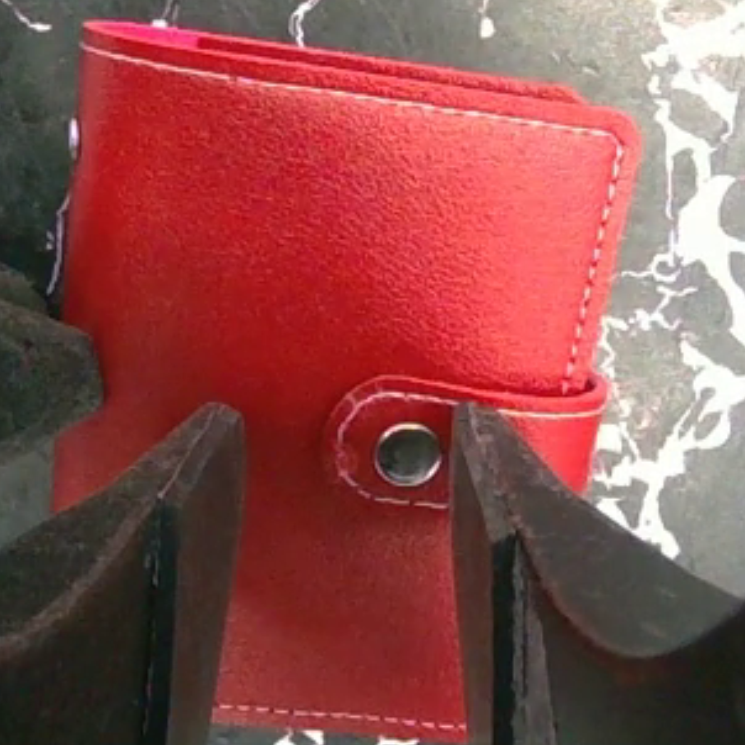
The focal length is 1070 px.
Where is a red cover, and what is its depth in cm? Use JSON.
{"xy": [346, 213], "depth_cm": 14.5}
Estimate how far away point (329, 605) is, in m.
0.163
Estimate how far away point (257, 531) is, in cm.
15.9
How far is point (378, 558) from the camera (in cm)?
16.1
